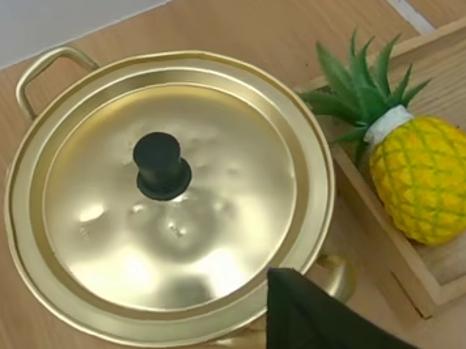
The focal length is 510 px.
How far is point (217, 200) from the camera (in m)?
0.251
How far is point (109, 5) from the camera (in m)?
0.418
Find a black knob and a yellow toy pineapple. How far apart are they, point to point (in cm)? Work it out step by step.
Black knob: at (160, 164), depth: about 23.7 cm
Yellow toy pineapple: at (433, 178), depth: about 25.5 cm
Gap across the image: about 13.7 cm
Depth gap = 25.5 - 23.7 = 1.8 cm
Straight-line distance = sqrt(gap across the image^2 + depth gap^2) = sqrt(13.7^2 + 1.8^2) = 13.8 cm
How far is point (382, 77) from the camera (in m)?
0.297
